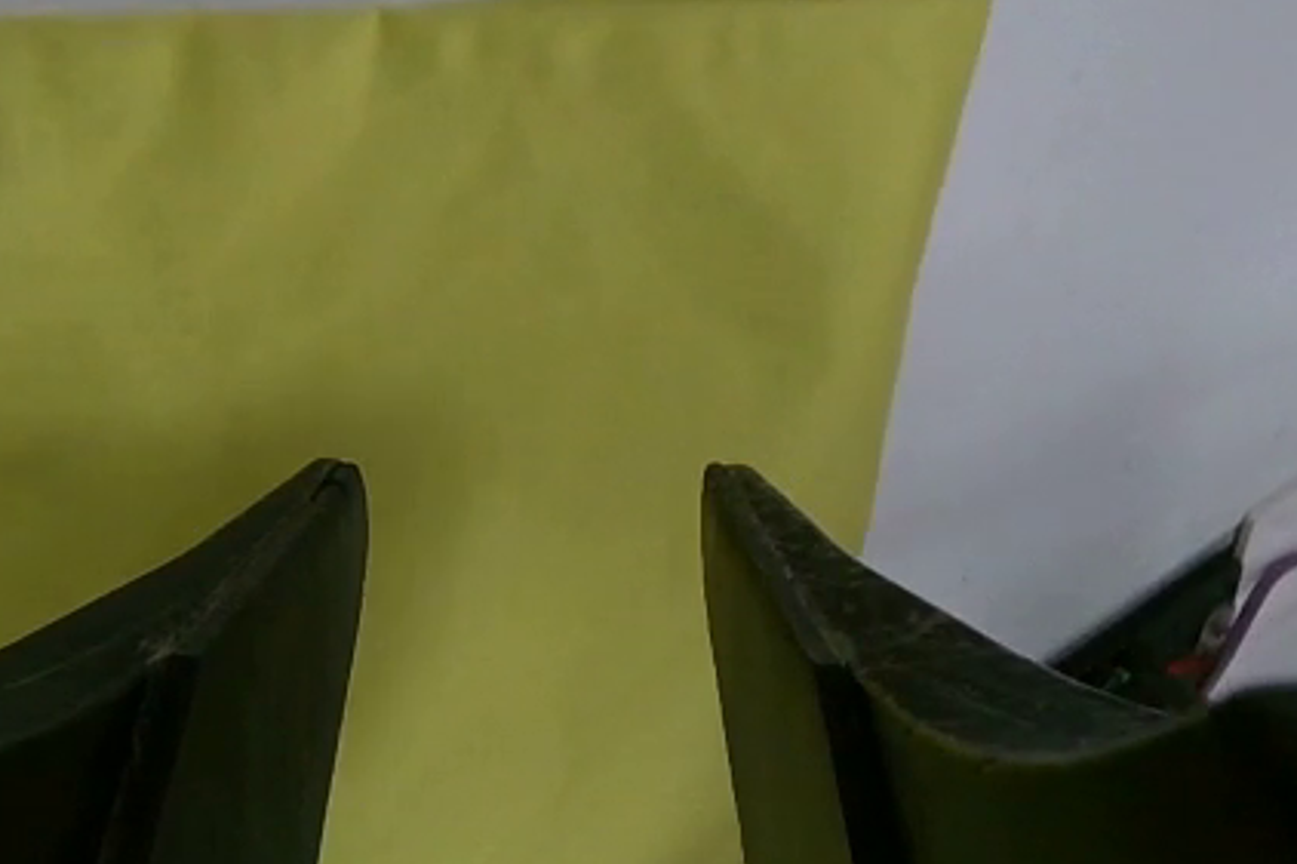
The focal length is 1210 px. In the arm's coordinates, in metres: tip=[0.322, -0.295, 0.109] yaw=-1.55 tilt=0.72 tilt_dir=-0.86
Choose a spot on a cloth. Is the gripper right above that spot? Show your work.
Cloth: at (201, 278)
Spot straight below the gripper: (306, 297)
Gap right in the picture ≈ -0.017 m
Gap up in the picture ≈ 0.007 m
Picture right, in the arm's axes = (cos(yaw), sin(yaw)) = (cos(-1.55), sin(-1.55)) = (0.021, -1.000)
Picture up, in the arm's axes = (-sin(yaw), cos(yaw)) = (1.000, 0.021)
Move = gap right · picture right + gap up · picture up = -0.017 · (0.021, -1.000) + 0.007 · (1.000, 0.021) = (0.007, 0.017) m
New position = tip + move = (0.322, -0.295) + (0.007, 0.017) = (0.329, -0.278) m
Length of the move = √(0.007² + 0.017²) = 0.018 m
Lined up (within 0.02 m)? 0.018 < 0.02, so yes
